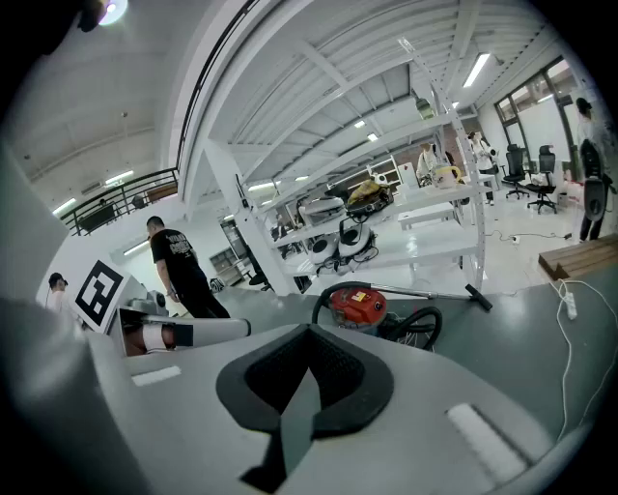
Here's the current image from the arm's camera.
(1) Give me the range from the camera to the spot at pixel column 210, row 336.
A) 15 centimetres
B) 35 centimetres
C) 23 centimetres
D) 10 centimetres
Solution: D
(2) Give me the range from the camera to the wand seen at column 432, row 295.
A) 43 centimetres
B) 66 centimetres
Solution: B
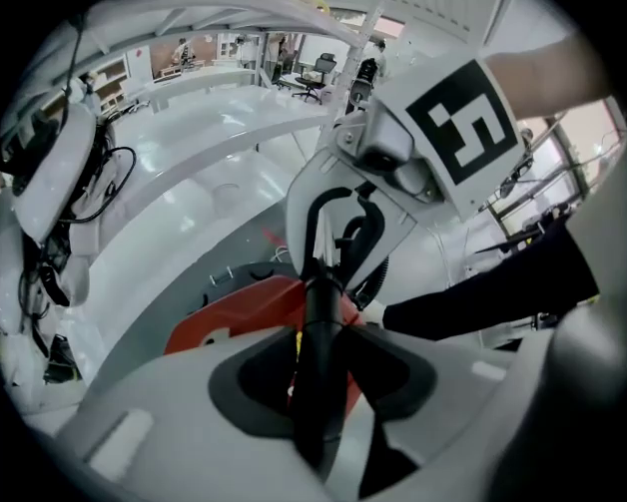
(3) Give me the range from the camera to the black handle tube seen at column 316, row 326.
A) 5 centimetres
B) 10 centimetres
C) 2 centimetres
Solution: B
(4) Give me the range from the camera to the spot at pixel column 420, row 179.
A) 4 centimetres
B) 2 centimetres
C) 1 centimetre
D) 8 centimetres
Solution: D
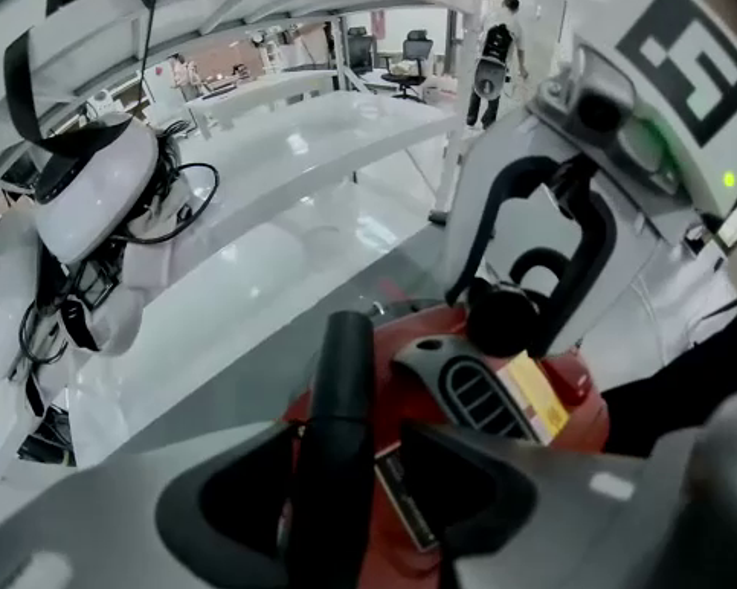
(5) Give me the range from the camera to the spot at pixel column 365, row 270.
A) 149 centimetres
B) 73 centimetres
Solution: B
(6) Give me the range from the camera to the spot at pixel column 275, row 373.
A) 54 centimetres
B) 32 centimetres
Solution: A
